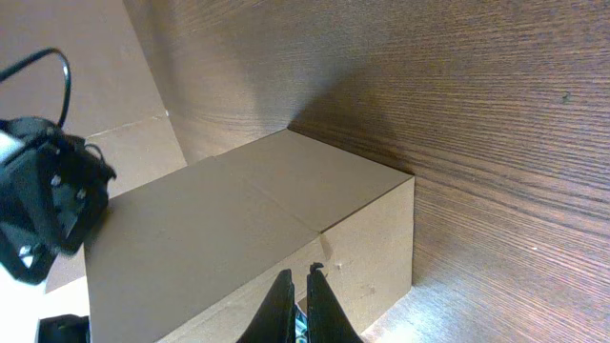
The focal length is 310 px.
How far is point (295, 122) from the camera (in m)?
0.369
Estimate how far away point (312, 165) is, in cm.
29.2
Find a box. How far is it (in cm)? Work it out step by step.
Location: (284, 204)
Endpoints: (85, 249), (412, 223)
Size in the image = sqrt((412 - 85)**2 + (249 - 223)**2) = 328 px
Physical size ~ 26.0 cm
Depth = focal length * physical size / size in the image = 310 * 26.0 / 328 = 24.6 cm
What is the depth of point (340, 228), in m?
0.214
